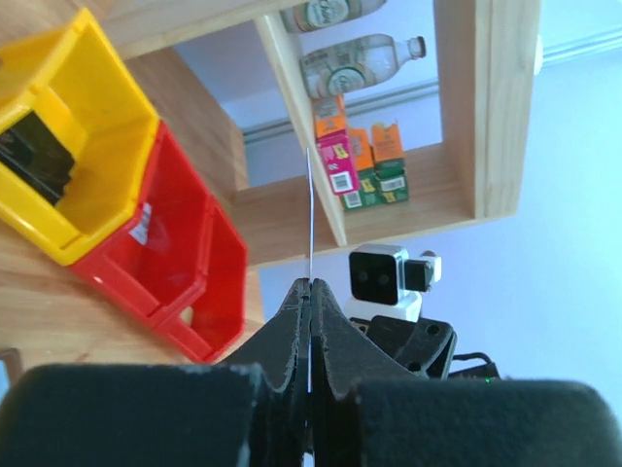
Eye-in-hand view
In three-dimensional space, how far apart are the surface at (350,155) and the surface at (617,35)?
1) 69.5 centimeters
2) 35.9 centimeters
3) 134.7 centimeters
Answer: 1)
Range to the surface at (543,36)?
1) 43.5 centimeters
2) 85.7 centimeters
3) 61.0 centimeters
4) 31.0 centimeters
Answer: 2)
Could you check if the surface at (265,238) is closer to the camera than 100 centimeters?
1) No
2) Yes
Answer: 2)
